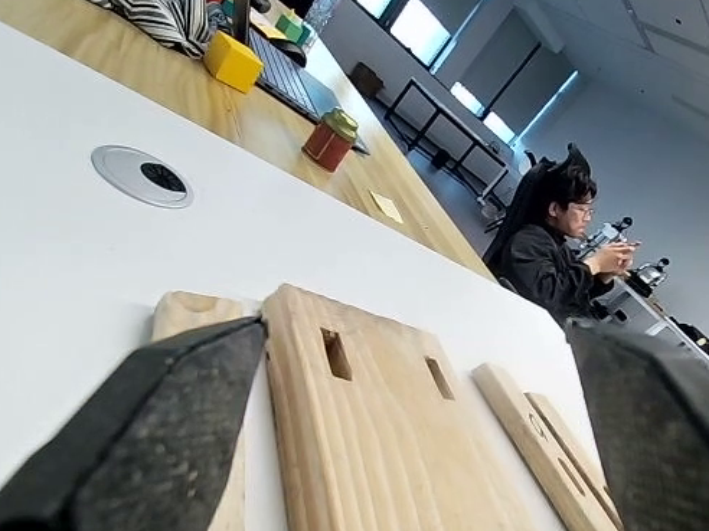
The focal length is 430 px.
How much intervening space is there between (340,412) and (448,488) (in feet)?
0.226

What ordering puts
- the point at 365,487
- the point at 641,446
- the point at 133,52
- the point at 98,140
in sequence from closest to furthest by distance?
the point at 641,446 → the point at 365,487 → the point at 98,140 → the point at 133,52

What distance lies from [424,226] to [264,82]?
0.323 meters

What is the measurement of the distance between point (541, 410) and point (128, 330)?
12.92 inches

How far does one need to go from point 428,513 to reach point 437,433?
52 mm

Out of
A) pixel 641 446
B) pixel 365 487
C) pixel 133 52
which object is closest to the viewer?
pixel 641 446

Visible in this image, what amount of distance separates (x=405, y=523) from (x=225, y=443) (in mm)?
131

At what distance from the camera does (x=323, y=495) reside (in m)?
0.166

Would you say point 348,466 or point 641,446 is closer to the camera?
point 641,446

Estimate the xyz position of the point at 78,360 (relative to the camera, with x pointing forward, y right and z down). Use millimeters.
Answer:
(178, -104, 37)

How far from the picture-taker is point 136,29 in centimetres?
53.9

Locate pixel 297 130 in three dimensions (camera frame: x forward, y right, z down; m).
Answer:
(0.651, -0.079, -0.193)

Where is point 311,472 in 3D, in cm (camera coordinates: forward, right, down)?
(17.3, -1.7, 8.3)

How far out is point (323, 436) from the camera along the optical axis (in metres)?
0.183

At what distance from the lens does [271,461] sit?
0.187 m

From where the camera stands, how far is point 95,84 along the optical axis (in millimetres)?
344

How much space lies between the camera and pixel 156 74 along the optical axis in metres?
0.483

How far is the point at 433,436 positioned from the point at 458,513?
0.131 ft

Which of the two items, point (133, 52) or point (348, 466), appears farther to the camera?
point (133, 52)

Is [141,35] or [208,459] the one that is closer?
[208,459]

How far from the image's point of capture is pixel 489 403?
35.8 centimetres

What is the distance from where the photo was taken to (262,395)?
21.2 cm

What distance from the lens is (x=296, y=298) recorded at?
24.9 cm
